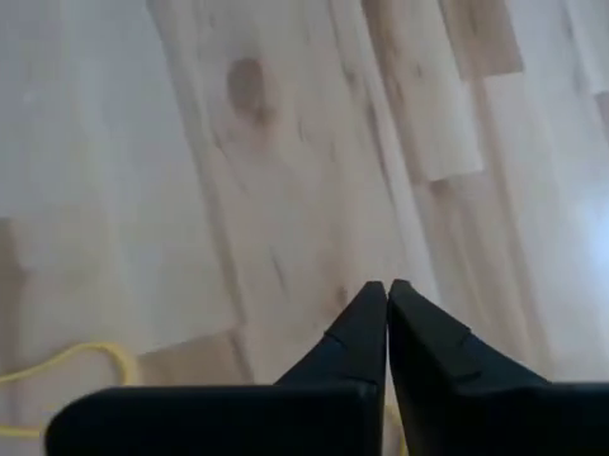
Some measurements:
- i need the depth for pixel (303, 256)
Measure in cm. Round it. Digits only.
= 18
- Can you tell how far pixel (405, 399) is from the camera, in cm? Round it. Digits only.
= 8
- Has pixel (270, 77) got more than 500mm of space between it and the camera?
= No.
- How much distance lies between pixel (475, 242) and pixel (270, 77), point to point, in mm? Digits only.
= 126
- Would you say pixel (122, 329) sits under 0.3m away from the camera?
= Yes.
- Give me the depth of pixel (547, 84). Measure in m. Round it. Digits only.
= 0.22
